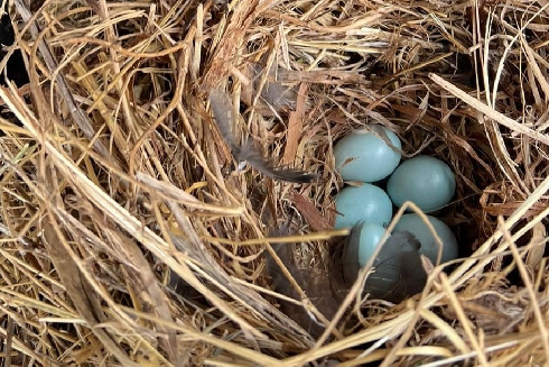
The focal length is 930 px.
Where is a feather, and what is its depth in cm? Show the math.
Pixel: (249, 145)
Opposite edges: (210, 102), (309, 182)
Size in pixels = √((309 - 210)² + (182 - 102)²) = 127 px
True size ≈ 4.5 cm
Depth = focal length · true size / size in pixels = 930 · 4.5 / 127 = 33.0 cm
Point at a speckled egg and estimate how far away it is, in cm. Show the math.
Pixel: (368, 154)
Opposite edges: (335, 165), (400, 143)
Size in pixels = √((400 - 335)² + (165 - 143)²) = 69 px
True size ≈ 2.8 cm
Depth = focal length · true size / size in pixels = 930 · 2.8 / 69 = 37.7 cm
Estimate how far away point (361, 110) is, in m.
0.387
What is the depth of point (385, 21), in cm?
37.2
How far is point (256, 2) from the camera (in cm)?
34.1
